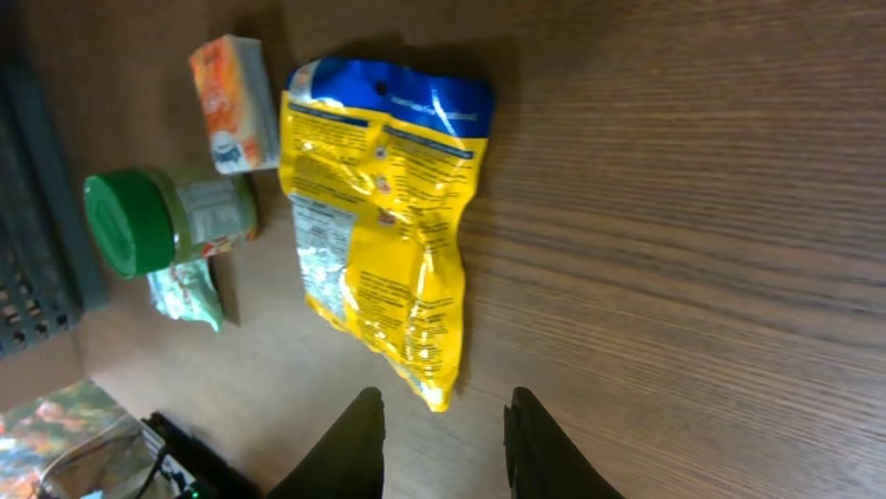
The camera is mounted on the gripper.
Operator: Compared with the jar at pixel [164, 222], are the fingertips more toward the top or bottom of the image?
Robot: Bottom.
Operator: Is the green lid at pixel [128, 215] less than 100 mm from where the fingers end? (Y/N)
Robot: N.
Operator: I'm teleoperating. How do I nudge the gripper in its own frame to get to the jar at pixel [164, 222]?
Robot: Left: 166 mm, down: 26 mm, forward: 176 mm.
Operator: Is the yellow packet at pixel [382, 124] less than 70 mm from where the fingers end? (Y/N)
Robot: N.
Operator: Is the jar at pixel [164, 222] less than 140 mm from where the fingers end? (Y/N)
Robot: N.
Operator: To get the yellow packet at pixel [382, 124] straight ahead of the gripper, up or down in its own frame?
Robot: Up.
